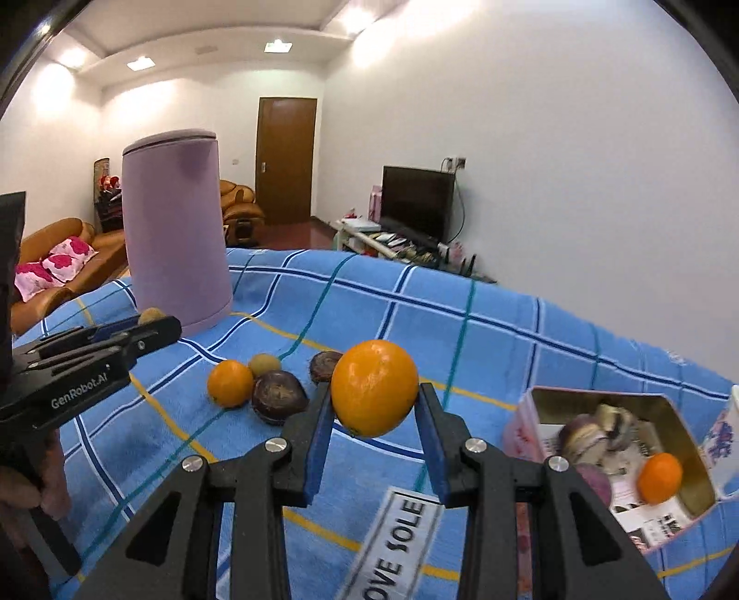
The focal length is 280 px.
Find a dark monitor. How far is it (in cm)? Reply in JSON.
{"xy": [416, 196], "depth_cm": 177.1}
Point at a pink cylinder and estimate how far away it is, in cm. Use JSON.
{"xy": [173, 221], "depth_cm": 22.7}
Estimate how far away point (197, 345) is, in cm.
26.3
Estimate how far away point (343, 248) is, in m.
2.519
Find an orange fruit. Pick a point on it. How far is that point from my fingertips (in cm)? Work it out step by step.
Where the fingertips would meet: pixel (375, 396), depth ≈ 12.9 cm
Orange fruit: pixel (375, 378), depth ≈ 10.4 cm
Ahead = object depth - fingertip depth = 10.4 - 12.9 = -2.5 cm
Right of the fingertips ≈ 0.0 cm
Down from the fingertips ≈ -1.4 cm
Straight-line distance = √(ahead² + right² + down²) = √((-2.5)² + 0.0² + (-1.4)²) = 2.9 cm
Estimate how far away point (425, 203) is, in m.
1.718
